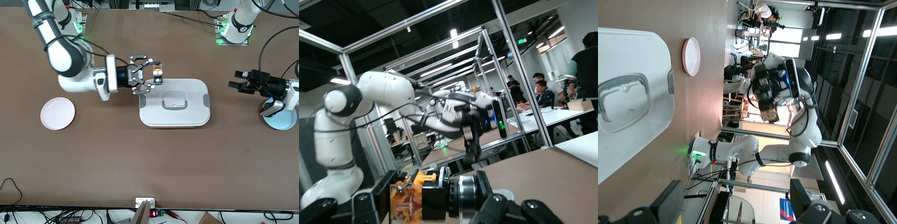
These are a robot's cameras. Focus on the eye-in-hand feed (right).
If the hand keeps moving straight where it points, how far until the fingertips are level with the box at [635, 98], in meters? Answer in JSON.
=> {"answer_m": 0.187}
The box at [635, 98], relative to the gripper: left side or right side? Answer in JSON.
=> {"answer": "left"}
